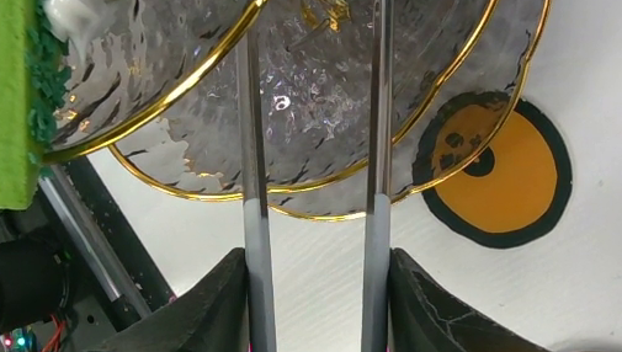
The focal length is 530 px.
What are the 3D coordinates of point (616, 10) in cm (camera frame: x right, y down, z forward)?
(16.0, -8.7, 27.7)

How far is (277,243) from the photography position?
0.35 metres

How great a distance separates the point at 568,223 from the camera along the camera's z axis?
0.953 ft

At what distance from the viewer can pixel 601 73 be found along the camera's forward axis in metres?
0.28

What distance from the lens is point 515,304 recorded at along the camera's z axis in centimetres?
30.2

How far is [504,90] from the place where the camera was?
28.8cm

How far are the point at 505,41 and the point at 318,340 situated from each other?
214 mm

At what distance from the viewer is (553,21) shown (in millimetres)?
288

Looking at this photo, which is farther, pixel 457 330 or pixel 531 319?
pixel 531 319

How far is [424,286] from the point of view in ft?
0.36

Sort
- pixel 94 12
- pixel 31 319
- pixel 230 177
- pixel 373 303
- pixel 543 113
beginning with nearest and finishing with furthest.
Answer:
pixel 94 12
pixel 373 303
pixel 230 177
pixel 543 113
pixel 31 319

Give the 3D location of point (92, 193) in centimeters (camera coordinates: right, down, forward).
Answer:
(-16.2, 1.4, 40.0)

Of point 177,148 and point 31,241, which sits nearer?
point 177,148

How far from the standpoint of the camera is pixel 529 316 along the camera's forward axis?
11.81 inches

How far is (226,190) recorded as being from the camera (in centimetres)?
20.4

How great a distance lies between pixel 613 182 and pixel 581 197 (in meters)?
0.02

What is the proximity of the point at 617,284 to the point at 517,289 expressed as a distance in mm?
52

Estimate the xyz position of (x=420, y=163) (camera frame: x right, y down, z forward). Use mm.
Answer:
(65, -7, 313)

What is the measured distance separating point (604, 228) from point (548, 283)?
4.3 centimetres

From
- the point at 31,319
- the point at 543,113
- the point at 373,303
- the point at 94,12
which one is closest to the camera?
the point at 94,12

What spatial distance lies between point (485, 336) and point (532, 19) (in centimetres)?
22.7

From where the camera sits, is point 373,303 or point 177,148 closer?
point 373,303

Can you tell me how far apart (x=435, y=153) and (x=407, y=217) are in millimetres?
42
